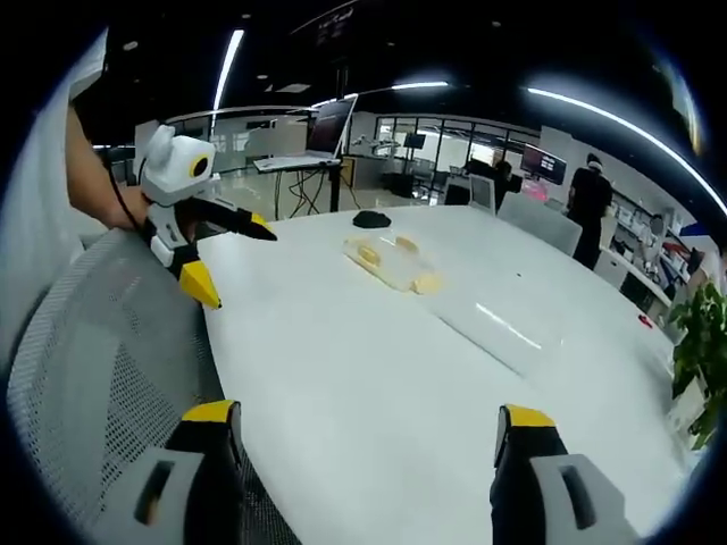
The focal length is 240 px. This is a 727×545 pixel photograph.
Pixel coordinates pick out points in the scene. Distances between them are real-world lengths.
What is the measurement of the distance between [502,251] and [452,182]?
11.789 feet

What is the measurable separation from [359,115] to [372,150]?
120.6 cm

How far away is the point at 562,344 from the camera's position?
0.292 metres

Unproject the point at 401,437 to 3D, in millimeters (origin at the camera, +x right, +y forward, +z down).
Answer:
(32, 180, 130)

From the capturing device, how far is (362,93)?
437.8 cm

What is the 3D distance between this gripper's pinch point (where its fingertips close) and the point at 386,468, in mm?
94

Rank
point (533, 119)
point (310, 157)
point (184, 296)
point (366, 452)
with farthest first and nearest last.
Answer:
point (533, 119) → point (310, 157) → point (184, 296) → point (366, 452)

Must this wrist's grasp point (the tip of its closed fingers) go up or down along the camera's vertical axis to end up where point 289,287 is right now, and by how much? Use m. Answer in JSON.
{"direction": "up", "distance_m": 0.058}

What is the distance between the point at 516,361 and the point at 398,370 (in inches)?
6.60

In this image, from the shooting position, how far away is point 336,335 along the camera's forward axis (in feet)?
0.921

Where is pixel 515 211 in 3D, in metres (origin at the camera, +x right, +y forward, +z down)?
(0.747, 0.975, -0.388)

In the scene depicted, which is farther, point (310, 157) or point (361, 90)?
point (361, 90)

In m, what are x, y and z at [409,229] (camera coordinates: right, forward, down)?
(0.121, 0.627, -0.162)

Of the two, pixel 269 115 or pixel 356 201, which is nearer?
pixel 356 201

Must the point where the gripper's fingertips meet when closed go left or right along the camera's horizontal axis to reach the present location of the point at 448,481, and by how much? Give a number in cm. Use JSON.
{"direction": "right", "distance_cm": 5.8}

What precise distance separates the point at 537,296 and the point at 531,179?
2878mm

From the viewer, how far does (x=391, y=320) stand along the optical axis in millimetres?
314

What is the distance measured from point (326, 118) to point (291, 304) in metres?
0.840

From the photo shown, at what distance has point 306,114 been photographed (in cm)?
419.8

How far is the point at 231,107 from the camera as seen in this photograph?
3547 mm

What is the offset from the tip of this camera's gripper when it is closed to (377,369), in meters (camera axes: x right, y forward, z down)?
(0.002, 0.117, 0.030)

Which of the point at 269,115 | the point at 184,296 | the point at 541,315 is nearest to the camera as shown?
the point at 184,296

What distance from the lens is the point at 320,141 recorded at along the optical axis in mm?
793

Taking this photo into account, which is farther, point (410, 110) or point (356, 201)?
point (410, 110)

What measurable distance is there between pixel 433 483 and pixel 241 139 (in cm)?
578.9

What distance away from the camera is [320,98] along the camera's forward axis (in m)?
4.051

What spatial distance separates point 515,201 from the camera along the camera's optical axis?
978 millimetres
